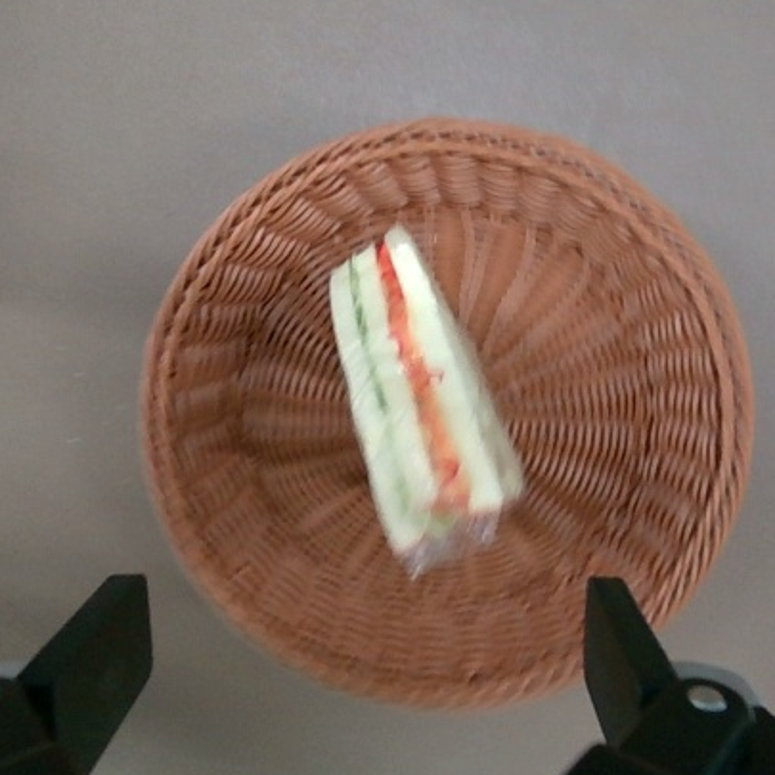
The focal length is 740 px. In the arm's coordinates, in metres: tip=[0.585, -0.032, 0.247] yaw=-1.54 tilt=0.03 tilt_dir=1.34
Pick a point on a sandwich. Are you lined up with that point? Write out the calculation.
Sandwich: at (418, 408)
Spot straight below the gripper: (405, 424)
Gap right in the image ≈ 0.005 m
Gap up in the image ≈ 0.006 m
Image right, in the arm's axes = (cos(yaw), sin(yaw)) = (cos(-1.54), sin(-1.54)) = (0.031, -1.000)
Image up, in the arm's axes = (-sin(yaw), cos(yaw)) = (1.000, 0.031)
Move = gap right × image right + gap up × image up = 0.005 × (0.031, -1.000) + 0.006 × (1.000, 0.031) = (0.006, -0.005) m
New position = tip + move = (0.585, -0.032) + (0.006, -0.005) = (0.591, -0.037) m
Length of the move = √(0.006² + (-0.005)²) = 0.008 m
Lined up (within 0.02 m)? 0.008 < 0.02, so yes
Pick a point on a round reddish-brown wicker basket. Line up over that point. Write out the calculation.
Round reddish-brown wicker basket: at (615, 458)
Spot straight below the gripper: (405, 424)
Gap right in the image ≈ 0.108 m
Gap up in the image ≈ -0.043 m
Image right, in the arm's axes = (cos(yaw), sin(yaw)) = (cos(-1.54), sin(-1.54)) = (0.031, -1.000)
Image up, in the arm's axes = (-sin(yaw), cos(yaw)) = (1.000, 0.031)
Move = gap right × image right + gap up × image up = 0.108 × (0.031, -1.000) + (-0.043) × (1.000, 0.031) = (-0.040, -0.109) m
New position = tip + move = (0.585, -0.032) + (-0.040, -0.109) = (0.545, -0.141) m
Length of the move = √((-0.040)² + (-0.109)²) = 0.116 m
Lined up before the move (within 0.02 m)? 0.116 ≥ 0.02, so no
